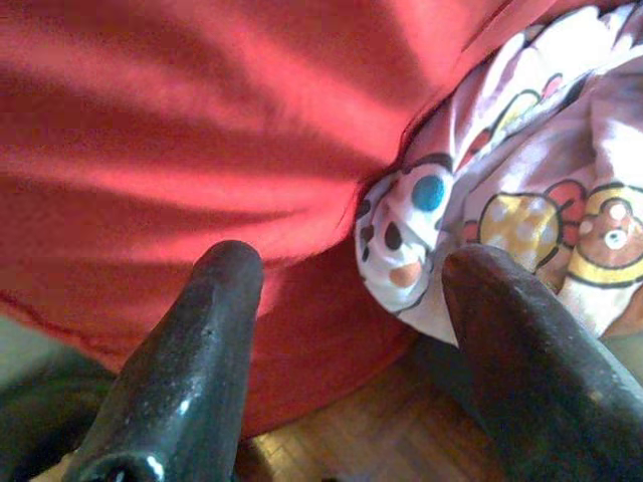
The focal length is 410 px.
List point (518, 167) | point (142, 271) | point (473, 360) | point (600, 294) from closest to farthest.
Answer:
1. point (473, 360)
2. point (142, 271)
3. point (600, 294)
4. point (518, 167)

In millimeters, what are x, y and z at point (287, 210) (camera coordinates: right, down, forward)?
(-18, -17, 217)

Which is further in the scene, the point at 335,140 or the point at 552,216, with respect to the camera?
the point at 552,216

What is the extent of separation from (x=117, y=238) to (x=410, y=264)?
23.3 cm

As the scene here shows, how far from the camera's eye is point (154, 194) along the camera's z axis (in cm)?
13.2

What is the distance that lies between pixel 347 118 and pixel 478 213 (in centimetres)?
19.3

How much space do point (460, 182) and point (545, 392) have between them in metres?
0.304

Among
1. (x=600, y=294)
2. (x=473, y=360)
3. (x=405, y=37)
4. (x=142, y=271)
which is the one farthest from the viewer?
(x=600, y=294)

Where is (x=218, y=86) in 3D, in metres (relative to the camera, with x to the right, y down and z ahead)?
(-0.028, -0.043, 0.110)

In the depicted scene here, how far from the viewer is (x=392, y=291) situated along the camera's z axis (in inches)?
13.25

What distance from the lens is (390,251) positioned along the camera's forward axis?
32.1 cm

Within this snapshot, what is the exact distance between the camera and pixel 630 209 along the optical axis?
0.270m

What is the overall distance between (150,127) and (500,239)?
0.274 metres

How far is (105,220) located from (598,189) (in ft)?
1.012

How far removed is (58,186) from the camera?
0.109m

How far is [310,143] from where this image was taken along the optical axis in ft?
0.554

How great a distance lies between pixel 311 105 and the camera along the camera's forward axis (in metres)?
0.146

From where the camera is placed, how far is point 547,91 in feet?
1.070

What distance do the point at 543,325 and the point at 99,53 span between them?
0.102 metres

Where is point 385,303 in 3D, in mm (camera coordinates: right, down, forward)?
(55, 54, 349)

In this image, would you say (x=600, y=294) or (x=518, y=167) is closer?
(x=600, y=294)

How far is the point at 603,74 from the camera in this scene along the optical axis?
324 millimetres

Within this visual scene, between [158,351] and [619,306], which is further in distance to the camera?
[619,306]
